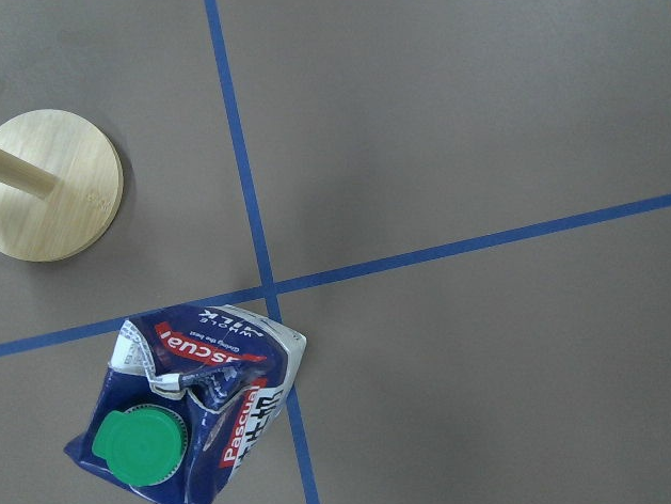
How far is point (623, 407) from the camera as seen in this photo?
1.283 feet

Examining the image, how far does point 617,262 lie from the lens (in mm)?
404

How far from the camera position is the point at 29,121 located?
41.2 cm

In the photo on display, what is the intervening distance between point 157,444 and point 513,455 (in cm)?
29.1

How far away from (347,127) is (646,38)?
270 mm

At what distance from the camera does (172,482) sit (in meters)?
0.21

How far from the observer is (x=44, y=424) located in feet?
1.30

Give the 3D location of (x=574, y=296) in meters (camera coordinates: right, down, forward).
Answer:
(0.194, 0.036, 0.402)

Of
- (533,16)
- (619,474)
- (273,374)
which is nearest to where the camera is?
(273,374)

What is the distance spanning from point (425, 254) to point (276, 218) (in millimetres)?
126

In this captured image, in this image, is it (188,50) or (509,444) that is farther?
(188,50)

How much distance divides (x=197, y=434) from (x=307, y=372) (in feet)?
0.64

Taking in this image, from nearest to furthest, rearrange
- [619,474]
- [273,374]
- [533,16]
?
[273,374], [619,474], [533,16]

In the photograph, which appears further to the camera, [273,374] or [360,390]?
[360,390]

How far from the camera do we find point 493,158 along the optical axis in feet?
1.36

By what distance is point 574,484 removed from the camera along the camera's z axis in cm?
38.5

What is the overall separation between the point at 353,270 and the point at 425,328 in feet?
0.24

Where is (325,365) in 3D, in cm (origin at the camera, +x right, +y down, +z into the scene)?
(-0.8, 9.1, 39.8)

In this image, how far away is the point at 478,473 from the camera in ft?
1.27

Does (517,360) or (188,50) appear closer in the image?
(517,360)

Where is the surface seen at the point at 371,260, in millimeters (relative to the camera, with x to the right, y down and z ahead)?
(30, 7, 407)

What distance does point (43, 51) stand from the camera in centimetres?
43.3

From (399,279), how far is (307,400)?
0.401 feet
